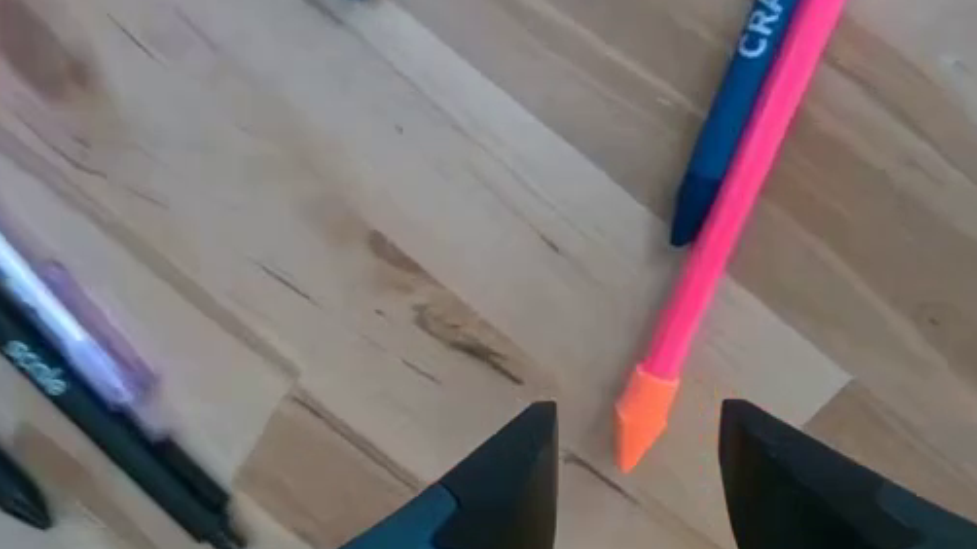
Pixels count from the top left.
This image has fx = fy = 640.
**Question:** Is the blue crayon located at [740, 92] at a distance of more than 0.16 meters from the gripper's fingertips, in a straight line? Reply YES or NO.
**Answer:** NO

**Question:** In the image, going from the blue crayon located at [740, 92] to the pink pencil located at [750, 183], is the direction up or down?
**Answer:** Down

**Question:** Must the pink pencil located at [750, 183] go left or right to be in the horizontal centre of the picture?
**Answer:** Left

